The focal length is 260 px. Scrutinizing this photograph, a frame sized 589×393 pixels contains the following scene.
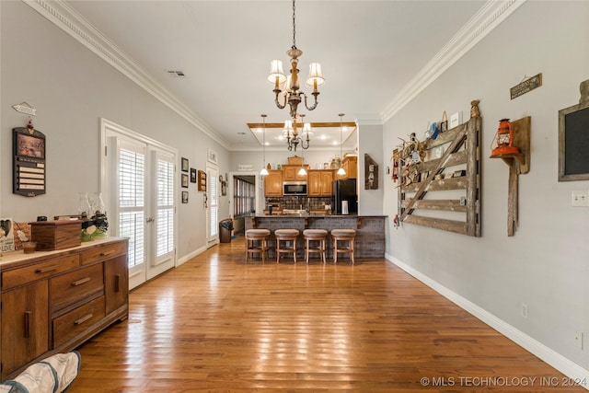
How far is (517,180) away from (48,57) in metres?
4.20

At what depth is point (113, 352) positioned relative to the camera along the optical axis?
2111mm

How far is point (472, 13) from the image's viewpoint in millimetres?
2516

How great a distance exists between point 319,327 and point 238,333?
760 mm

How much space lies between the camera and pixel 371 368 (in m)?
1.90

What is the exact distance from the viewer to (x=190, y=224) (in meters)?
5.42

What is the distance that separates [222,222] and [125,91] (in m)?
4.51

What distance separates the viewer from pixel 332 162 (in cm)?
816

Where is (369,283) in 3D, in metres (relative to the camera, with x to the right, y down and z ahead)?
(1.09, 1.26, 3.80)

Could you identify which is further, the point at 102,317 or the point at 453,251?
the point at 453,251

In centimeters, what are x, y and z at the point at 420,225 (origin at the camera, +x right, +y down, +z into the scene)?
(188, 44, 391)

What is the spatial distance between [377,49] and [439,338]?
311 cm

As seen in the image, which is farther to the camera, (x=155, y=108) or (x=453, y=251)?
(x=155, y=108)

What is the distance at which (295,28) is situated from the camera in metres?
2.71

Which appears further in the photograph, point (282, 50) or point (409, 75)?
point (409, 75)

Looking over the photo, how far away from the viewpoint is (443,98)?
3.33 metres

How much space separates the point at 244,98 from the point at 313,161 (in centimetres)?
437

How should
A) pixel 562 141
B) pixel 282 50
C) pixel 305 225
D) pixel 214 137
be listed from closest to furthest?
1. pixel 562 141
2. pixel 282 50
3. pixel 305 225
4. pixel 214 137

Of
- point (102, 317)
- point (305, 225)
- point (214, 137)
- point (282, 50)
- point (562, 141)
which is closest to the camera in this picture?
point (562, 141)

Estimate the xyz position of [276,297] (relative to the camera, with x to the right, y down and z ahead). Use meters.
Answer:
(-0.22, 1.26, 3.27)

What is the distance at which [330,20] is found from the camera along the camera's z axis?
2596 millimetres

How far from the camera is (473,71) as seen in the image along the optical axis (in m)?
2.77

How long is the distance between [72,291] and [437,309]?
3.45 m
